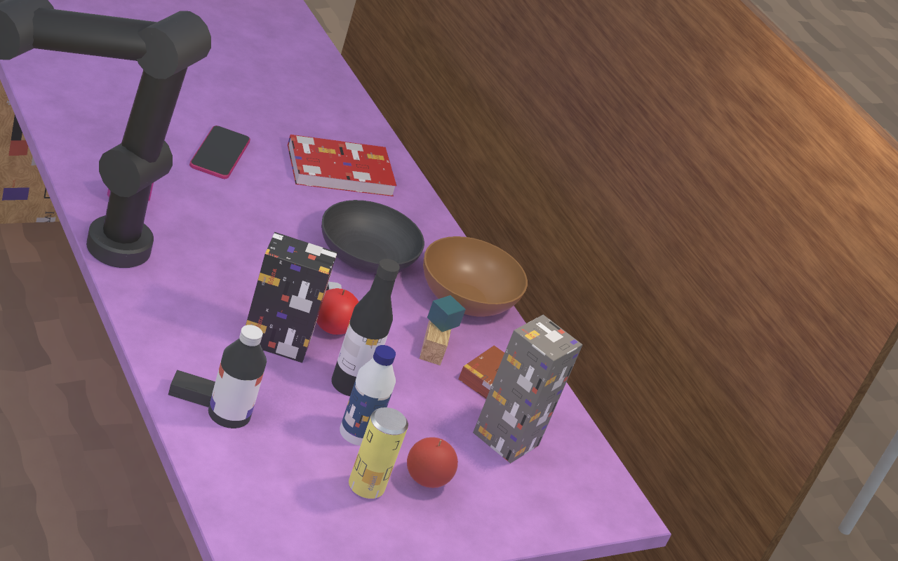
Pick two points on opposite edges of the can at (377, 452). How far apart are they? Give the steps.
Real size ≈ 5.2 cm
Endpoints: (360, 446), (395, 459)
Size in the image = √((395 - 360)² + (459 - 446)²) = 37 px
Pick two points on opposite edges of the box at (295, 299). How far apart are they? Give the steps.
Real size ≈ 10.0 cm
Endpoints: (256, 287), (320, 307)
Size in the image = √((320 - 256)² + (307 - 287)²) = 67 px
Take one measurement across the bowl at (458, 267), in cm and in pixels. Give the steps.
Real size ≈ 17.5 cm
Endpoints: (426, 248), (517, 301)
Size in the image = √((517 - 426)² + (301 - 248)²) = 105 px
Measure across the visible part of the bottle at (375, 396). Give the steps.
Real size ≈ 5.4 cm
Endpoints: (353, 389), (389, 401)
Size in the image = √((389 - 353)² + (401 - 389)²) = 38 px
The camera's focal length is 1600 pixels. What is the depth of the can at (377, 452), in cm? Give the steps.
Depth = focal length · real size / size in the image = 1600 · 5.2 / 37 = 224.9 cm
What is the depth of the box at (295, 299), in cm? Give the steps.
Depth = focal length · real size / size in the image = 1600 · 10.0 / 67 = 238.8 cm
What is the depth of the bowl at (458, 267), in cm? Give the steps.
Depth = focal length · real size / size in the image = 1600 · 17.5 / 105 = 266.7 cm
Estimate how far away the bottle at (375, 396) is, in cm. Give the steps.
Depth = focal length · real size / size in the image = 1600 · 5.4 / 38 = 227.4 cm
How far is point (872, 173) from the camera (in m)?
2.260
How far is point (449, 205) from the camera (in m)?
3.302
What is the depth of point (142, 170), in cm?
238.6
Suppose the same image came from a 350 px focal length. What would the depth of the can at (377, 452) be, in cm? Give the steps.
Depth = focal length · real size / size in the image = 350 · 5.2 / 37 = 49.2 cm
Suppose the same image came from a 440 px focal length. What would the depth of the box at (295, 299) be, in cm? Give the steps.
Depth = focal length · real size / size in the image = 440 · 10.0 / 67 = 65.7 cm
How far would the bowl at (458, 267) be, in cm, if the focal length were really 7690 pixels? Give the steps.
Depth = focal length · real size / size in the image = 7690 · 17.5 / 105 = 1281.7 cm
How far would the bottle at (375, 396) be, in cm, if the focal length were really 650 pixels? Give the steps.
Depth = focal length · real size / size in the image = 650 · 5.4 / 38 = 92.4 cm
